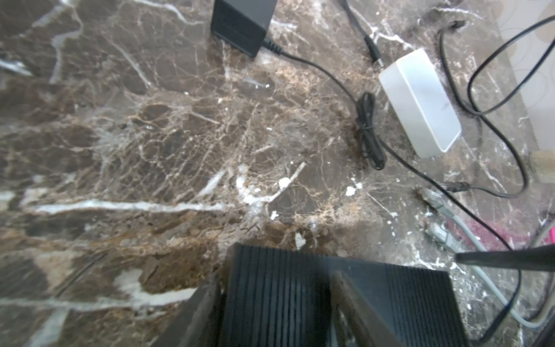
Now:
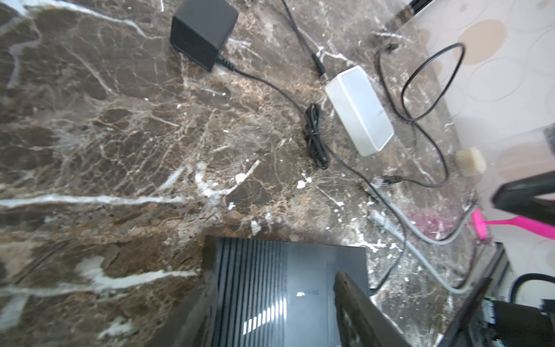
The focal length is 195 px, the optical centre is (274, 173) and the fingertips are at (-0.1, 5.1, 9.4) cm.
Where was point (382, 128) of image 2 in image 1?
[448, 124]
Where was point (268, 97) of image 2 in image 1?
[315, 88]
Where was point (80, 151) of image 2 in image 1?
[119, 152]
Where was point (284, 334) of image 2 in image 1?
out of view
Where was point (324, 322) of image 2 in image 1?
out of view
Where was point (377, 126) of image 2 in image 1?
[442, 121]
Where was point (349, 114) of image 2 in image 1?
[407, 107]
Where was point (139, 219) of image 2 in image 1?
[178, 228]
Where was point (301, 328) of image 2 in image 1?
out of view
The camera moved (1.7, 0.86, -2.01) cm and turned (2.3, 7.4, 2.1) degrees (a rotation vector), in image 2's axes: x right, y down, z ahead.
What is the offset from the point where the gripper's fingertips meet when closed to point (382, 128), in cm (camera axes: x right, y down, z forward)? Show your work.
Match in image 1: (448, 124)
Lens distortion: small
Without the rotation = (448, 124) rotated by (-2.3, -7.4, -2.1) degrees = (404, 131)
Shift in x = 404 - 382 = 22 px
Pixels from centre = 404 - 274 = 130 px
Depth = (focal length * move right - pixels from centre * move ahead) / shift = (195 * 1.7 - 130 * (-2.01)) / 22 = (331.5 - (-261.3)) / 22 = 592.8 / 22 = 26.9 cm
Right of the camera ~ 14.9 cm
Down from the camera ~ -5.8 cm
Offset = (right, down, depth) - fingertips = (14.9, -5.8, 26.9) - (-0.1, 5.1, 9.4) = (15.0, -10.9, 17.5) cm
Is that point where the fingertips would close? no
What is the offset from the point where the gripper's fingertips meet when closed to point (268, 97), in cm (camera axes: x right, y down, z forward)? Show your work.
Match in image 1: (315, 88)
Lens distortion: small
Without the rotation = (315, 88) rotated by (-2.3, -7.4, -2.1) degrees = (286, 98)
Shift in x = 286 - 268 = 18 px
Pixels from centre = 286 - 274 = 12 px
Depth = (focal length * move right - pixels from centre * move ahead) / shift = (195 * 1.7 - 12 * (-2.01)) / 18 = (331.5 - (-24.12)) / 18 = 355.62 / 18 = 19.8 cm
Right of the camera ~ -0.6 cm
Down from the camera ~ -7.2 cm
Offset = (right, down, depth) - fingertips = (-0.6, -7.2, 19.8) - (-0.1, 5.1, 9.4) = (-0.5, -12.3, 10.4) cm
Is that point where the fingertips would close? no
